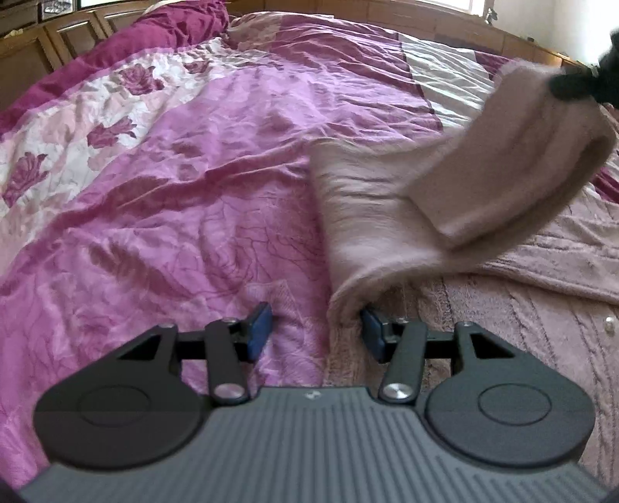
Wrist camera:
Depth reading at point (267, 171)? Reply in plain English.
It's 25.5 cm away.

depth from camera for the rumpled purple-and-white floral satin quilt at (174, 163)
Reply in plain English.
Looks like 28.1 cm.

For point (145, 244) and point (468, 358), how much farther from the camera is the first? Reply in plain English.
It's 12.7 cm farther away.

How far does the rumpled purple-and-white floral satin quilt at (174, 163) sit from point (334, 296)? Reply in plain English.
~24.2 cm

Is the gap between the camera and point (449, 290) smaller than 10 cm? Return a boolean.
False

